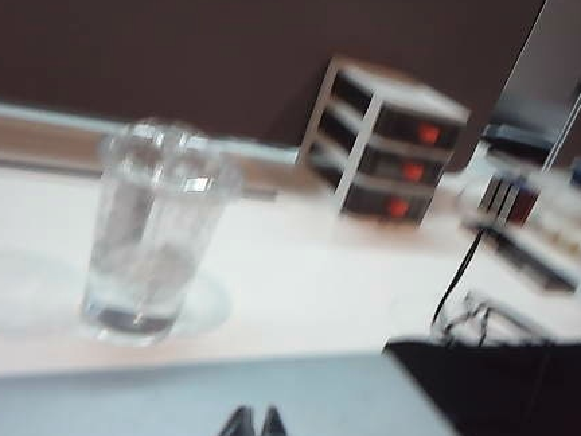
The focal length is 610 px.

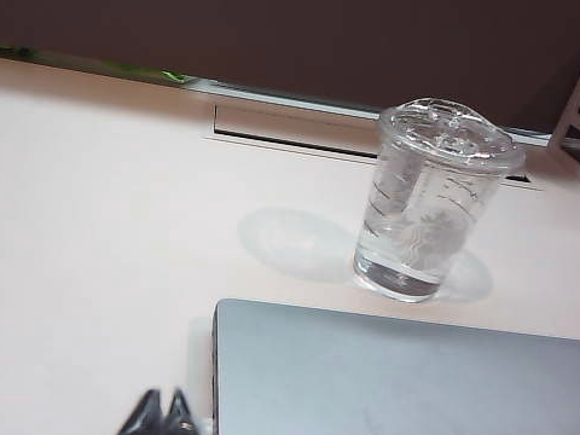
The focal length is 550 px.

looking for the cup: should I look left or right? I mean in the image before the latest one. Left
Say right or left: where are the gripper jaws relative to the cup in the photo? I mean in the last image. Left
